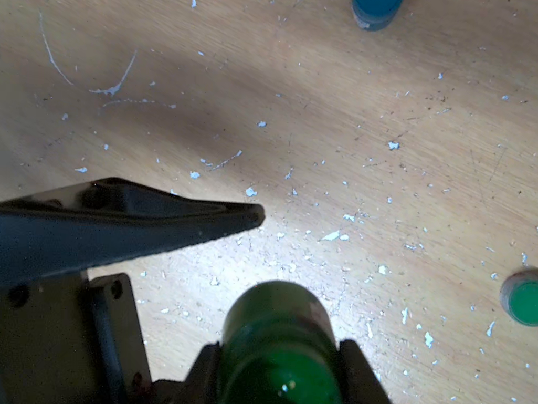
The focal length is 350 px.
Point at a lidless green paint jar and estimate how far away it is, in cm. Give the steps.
Pixel: (281, 403)
Opposite edges: (218, 380), (336, 380)
Apparent span = 336 - 218 = 118 px
Actual span ≈ 2.7 cm
Distance from the camera = focal length · actual span / apparent span = 350 · 2.7 / 118 = 8.0 cm
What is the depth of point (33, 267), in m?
0.102
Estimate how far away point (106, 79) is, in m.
0.303
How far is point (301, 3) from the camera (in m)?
0.273
